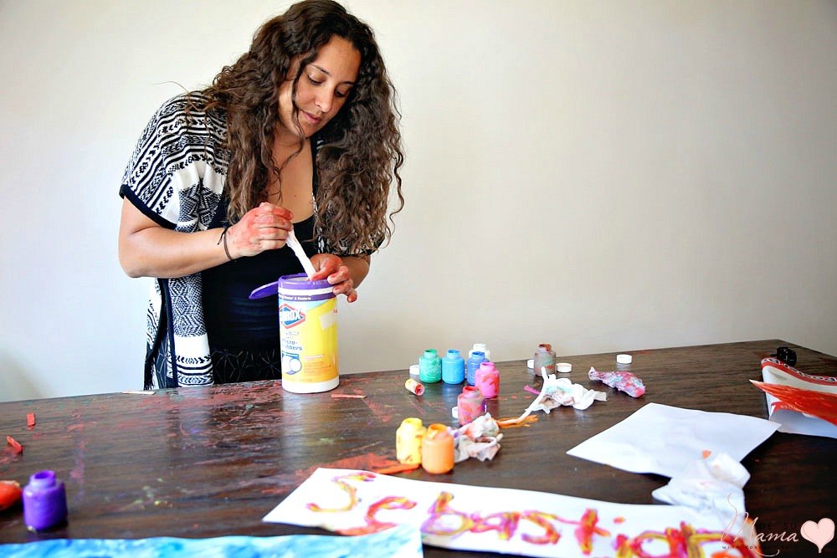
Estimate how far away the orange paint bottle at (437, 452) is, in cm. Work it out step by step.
Edge pixels: (438, 423), (437, 474)
Actual size ≈ 7.5 cm
Apparent size = √((438 - 437)² + (474 - 423)²) = 51 px
Focal length ≈ 650 px
Depth = focal length · actual size / apparent size = 650 · 7.5 / 51 = 95.6 cm
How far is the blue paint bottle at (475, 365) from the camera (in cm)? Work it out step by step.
Edge pixels: (484, 352), (467, 383)
Actual size ≈ 7.4 cm
Apparent size = √((484 - 467)² + (383 - 352)²) = 35 px
Depth = focal length · actual size / apparent size = 650 · 7.4 / 35 = 137.4 cm
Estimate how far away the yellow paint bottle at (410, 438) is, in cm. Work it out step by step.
Edge pixels: (413, 417), (405, 464)
Actual size ≈ 7.3 cm
Apparent size = √((413 - 405)² + (464 - 417)²) = 48 px
Depth = focal length · actual size / apparent size = 650 · 7.3 / 48 = 98.9 cm
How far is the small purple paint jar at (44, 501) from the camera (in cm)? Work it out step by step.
Edge pixels: (44, 470), (44, 531)
Actual size ≈ 7.4 cm
Apparent size = 531 - 470 = 61 px
Depth = focal length · actual size / apparent size = 650 · 7.4 / 61 = 78.9 cm
